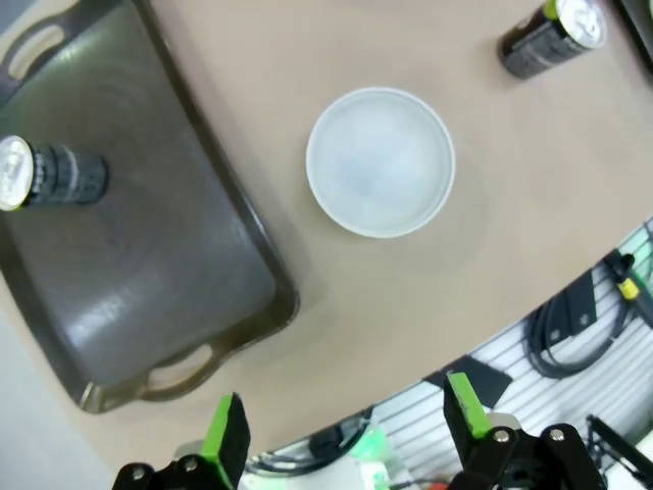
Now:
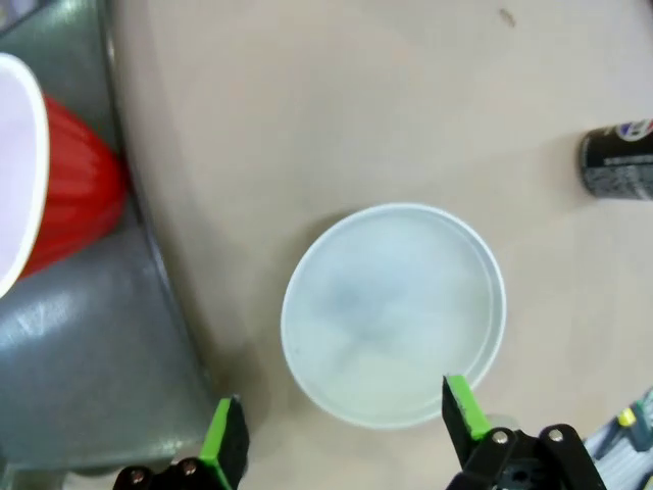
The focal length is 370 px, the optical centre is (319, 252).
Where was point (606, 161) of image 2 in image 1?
[513, 47]
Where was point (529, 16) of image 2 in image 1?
out of view
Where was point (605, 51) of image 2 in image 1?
out of view
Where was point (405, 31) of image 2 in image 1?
out of view
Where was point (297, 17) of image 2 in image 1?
out of view
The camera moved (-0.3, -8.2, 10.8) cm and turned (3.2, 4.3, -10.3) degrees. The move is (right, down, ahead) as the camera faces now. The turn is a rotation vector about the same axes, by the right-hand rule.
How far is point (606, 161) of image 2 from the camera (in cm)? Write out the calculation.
Match in image 1: (513, 47)
Lens distortion: too large to triangulate
Depth by eye ≈ 19.7 cm
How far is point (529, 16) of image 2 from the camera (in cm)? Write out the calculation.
Match in image 1: out of view, so can't triangulate
Depth by eye ≈ 21.4 cm
